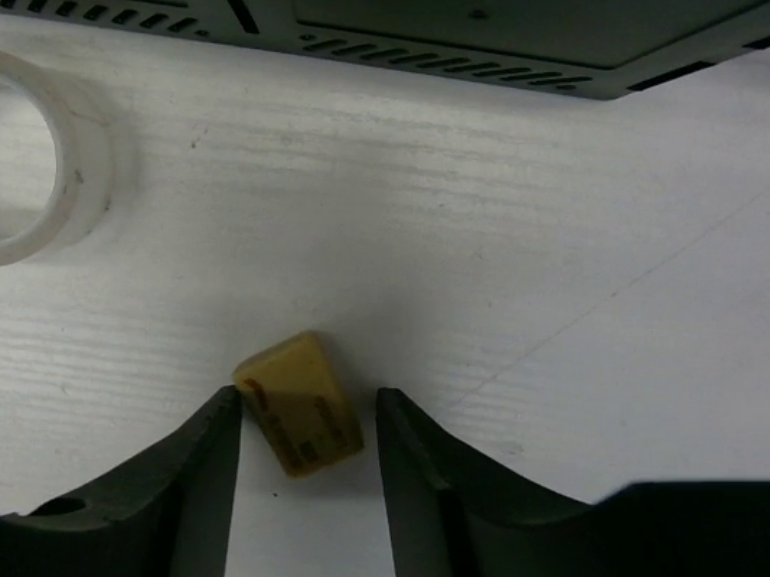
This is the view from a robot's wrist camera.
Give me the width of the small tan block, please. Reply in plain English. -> It's about 23 mm across.
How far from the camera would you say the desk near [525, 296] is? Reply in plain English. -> Roughly 144 mm.
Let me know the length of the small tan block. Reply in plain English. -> Approximately 33 mm.
